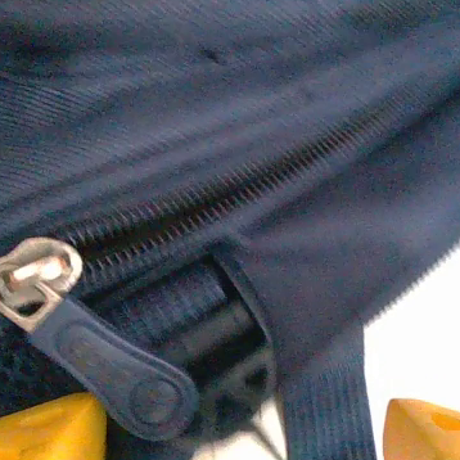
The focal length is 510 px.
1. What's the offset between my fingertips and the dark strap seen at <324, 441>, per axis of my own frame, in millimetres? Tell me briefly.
About 20 millimetres to the right, 31 millimetres down and 24 millimetres forward.
